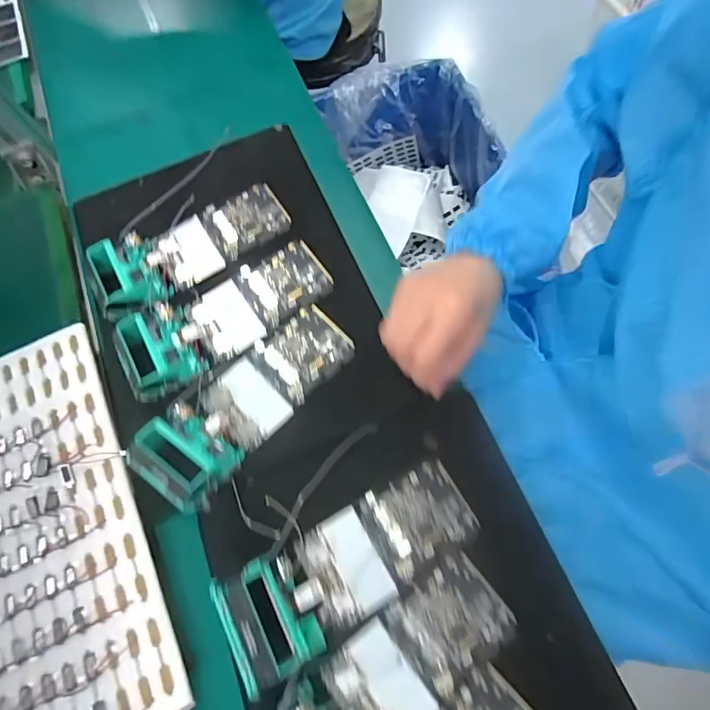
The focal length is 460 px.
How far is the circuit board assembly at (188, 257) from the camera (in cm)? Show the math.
Edges: (91, 285), (288, 214)
Actual size ≈ 20.3 cm
Apparent size = √((288 − 91)² + (285 − 214)²) = 209 px
Distance = focal length × actual size ÷ apparent size = 460 × 20.3 ÷ 209 = 44.7 cm
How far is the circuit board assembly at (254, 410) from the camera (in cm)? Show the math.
Edges: (323, 312), (152, 487)
Actual size ≈ 20.4 cm
Apparent size = √((323 − 152)² + (487 − 312)²) = 245 px
Distance = focal length × actual size ÷ apparent size = 460 × 20.4 ÷ 245 = 38.3 cm
